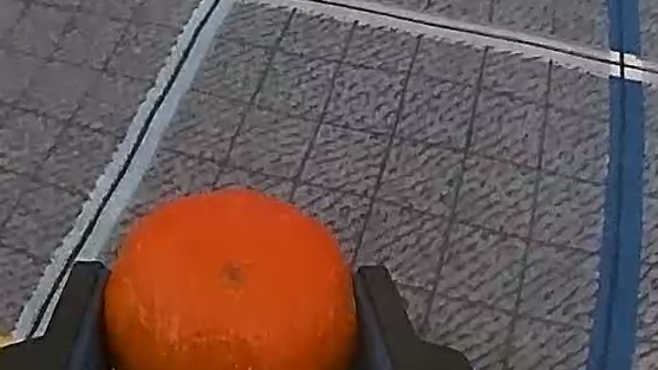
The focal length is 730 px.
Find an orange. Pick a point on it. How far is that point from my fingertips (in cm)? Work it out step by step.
Where the fingertips would meet: pixel (231, 295), depth: about 12.9 cm
Orange: pixel (230, 312), depth: about 9.8 cm
Forward = object depth - fingertip depth = 9.8 - 12.9 = -3.1 cm
Right of the fingertips: about 0.0 cm
Down from the fingertips: about -0.6 cm
Straight-line distance = sqrt(forward^2 + right^2 + down^2) = sqrt((-3.1)^2 + 0.0^2 + (-0.6)^2) = 3.2 cm
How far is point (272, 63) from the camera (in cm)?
17.3
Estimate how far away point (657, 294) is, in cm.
12.0
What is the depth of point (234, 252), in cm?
10.4
